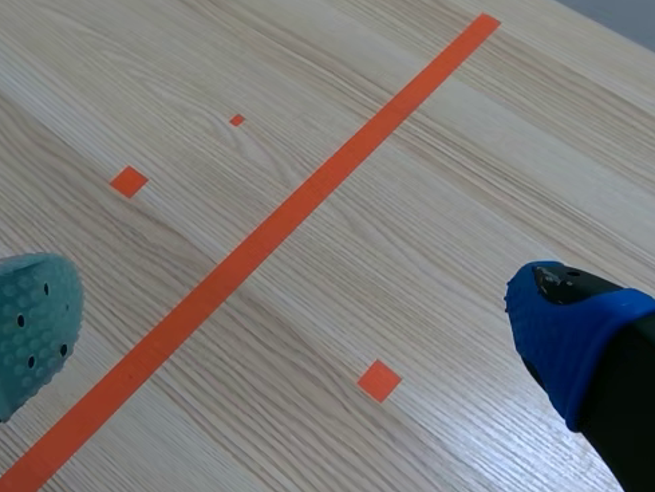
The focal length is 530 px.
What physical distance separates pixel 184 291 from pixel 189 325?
2.3 cm

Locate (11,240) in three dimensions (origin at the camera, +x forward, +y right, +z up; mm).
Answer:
(338, -202, 3)

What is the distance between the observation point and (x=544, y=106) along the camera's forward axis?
1.368 ft

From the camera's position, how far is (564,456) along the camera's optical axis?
0.951ft

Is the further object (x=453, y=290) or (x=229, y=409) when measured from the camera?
(x=453, y=290)

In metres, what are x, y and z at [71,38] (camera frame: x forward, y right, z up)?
(0.425, -0.204, 0.166)

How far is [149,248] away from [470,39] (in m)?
0.316

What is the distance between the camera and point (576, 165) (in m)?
0.391

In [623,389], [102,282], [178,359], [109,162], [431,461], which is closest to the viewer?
[623,389]

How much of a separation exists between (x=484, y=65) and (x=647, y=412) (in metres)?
0.408

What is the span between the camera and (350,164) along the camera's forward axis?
0.379 m

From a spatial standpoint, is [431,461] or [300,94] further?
[300,94]

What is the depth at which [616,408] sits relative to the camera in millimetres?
82

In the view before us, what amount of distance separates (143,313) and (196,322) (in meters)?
0.032

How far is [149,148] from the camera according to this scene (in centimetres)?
37.7

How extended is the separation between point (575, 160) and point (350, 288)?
20.6cm

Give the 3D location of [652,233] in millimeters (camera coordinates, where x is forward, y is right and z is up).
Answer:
(365, 232, 9)

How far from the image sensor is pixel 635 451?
7.8 cm

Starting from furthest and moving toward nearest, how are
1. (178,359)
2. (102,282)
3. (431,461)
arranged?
(102,282)
(178,359)
(431,461)

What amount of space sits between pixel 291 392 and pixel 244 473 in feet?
0.165

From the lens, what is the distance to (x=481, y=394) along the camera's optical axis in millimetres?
305

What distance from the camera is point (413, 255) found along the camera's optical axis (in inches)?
13.64

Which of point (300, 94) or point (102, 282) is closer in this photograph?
point (102, 282)
